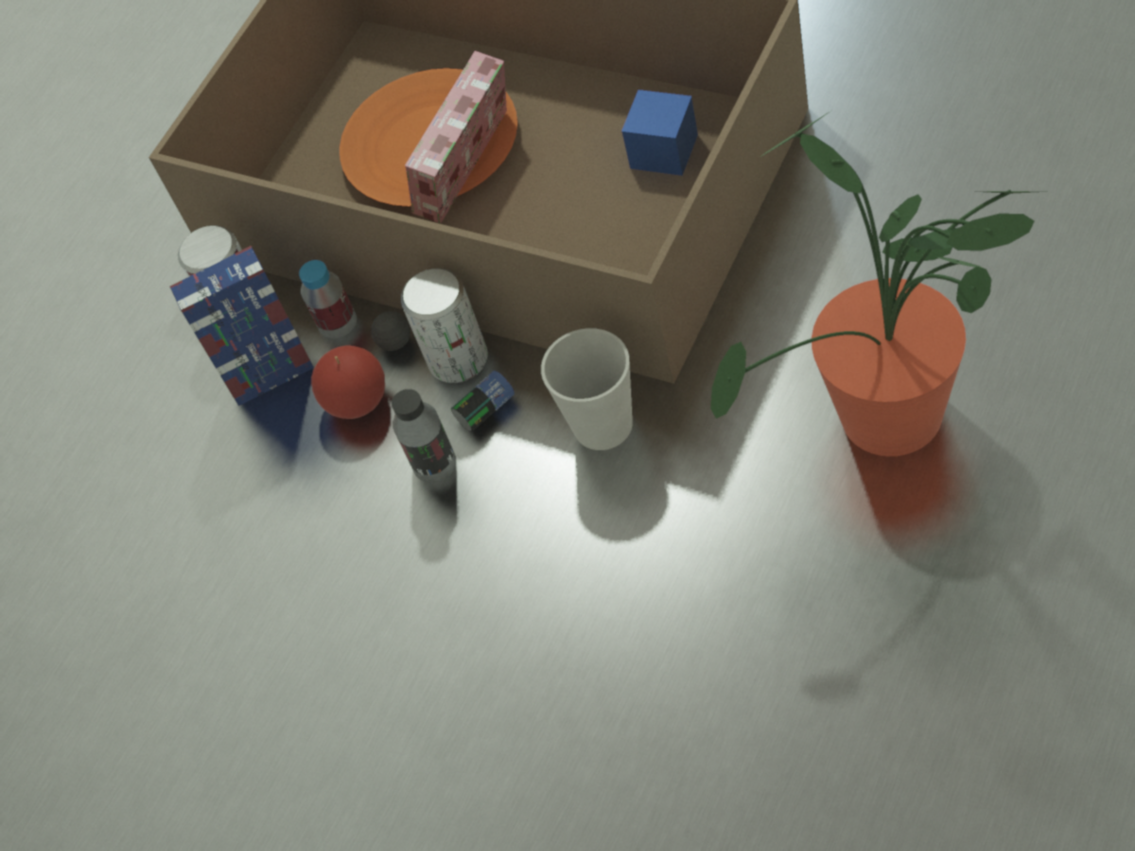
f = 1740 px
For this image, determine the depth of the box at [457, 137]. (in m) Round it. 1.9
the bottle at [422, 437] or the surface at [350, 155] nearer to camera bottle at [422, 437]
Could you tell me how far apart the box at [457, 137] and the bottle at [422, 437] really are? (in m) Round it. 0.4
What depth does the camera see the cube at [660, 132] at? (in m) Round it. 1.9
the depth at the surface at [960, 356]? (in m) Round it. 1.6
